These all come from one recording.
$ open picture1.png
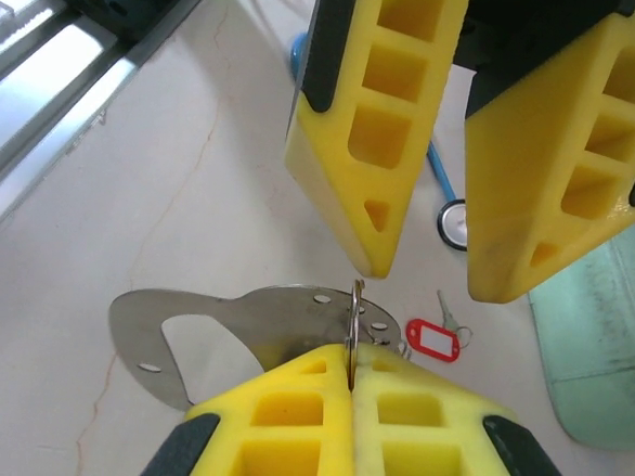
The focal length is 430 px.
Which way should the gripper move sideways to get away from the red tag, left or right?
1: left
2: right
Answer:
1
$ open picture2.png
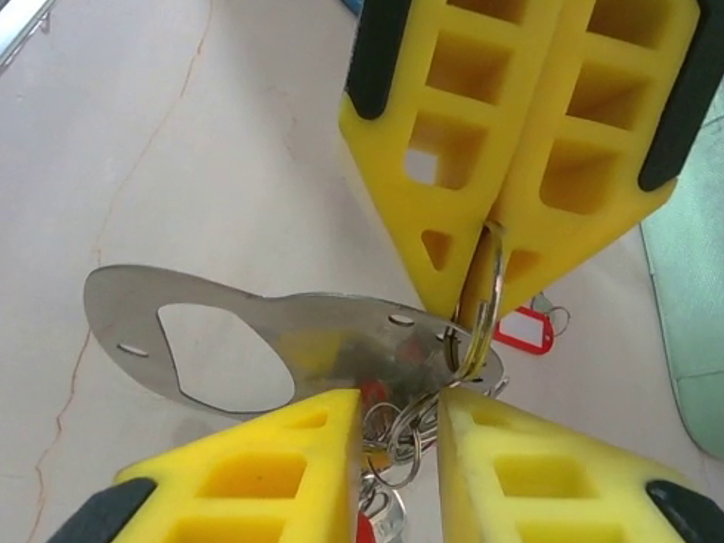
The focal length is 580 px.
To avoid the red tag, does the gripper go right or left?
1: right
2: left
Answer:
2
